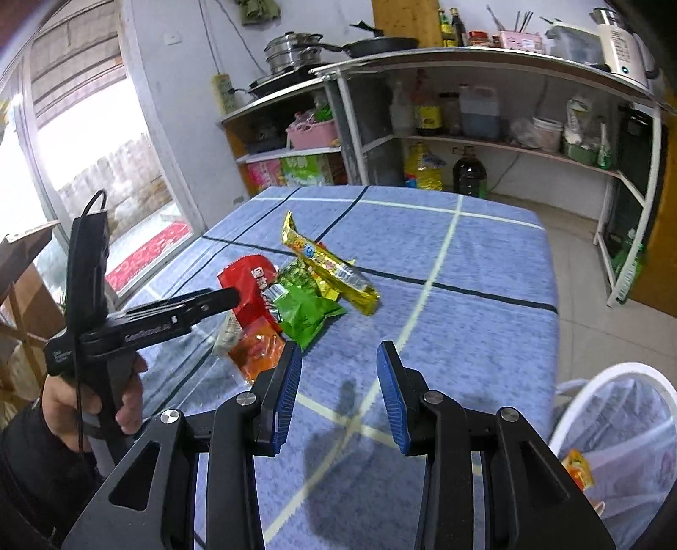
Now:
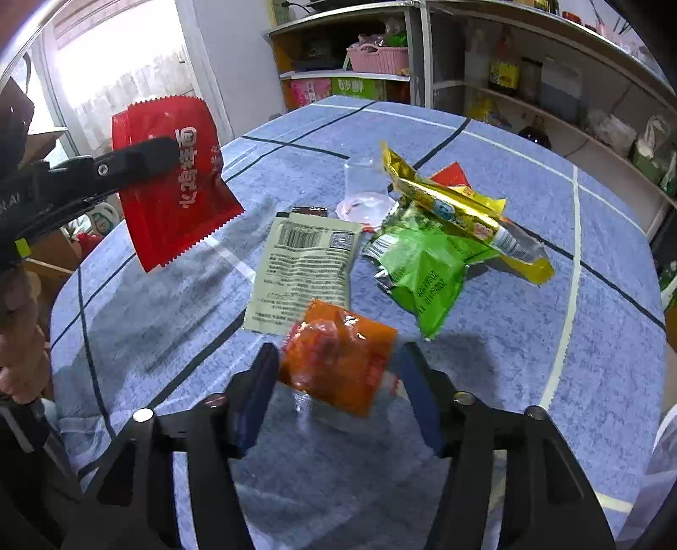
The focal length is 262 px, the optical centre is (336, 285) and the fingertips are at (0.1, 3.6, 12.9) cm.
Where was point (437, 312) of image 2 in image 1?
[305, 341]
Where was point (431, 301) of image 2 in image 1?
[301, 333]
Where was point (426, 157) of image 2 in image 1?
[321, 235]
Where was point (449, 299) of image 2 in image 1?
[312, 333]
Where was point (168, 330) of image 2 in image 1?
[163, 373]
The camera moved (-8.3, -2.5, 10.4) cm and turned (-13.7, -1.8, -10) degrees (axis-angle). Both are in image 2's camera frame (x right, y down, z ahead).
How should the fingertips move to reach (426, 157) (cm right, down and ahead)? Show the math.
Match in image 1: (321, 235)
Lens distortion: too large to triangulate
Depth by eye ≈ 23.3 cm
Right of the camera ≈ 9.1 cm
Down from the camera ≈ -13.0 cm
From the fingertips = (right, down, depth) - fingertips = (9.1, -13.0, 23.3) - (0.1, 3.6, 12.9) = (9.0, -16.6, 10.4) cm
Between the fingers? no
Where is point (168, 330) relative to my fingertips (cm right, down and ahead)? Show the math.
Match in image 1: (163, 373)
Lens distortion: too large to triangulate
Depth by eye ≈ 14.9 cm
Right of the camera ≈ -11.5 cm
Down from the camera ≈ 3.1 cm
From the fingertips = (right, down, depth) - fingertips = (-11.5, 3.1, 14.9) - (0.1, 3.6, 12.9) = (-11.6, -0.5, 2.0) cm
Between the fingers? no
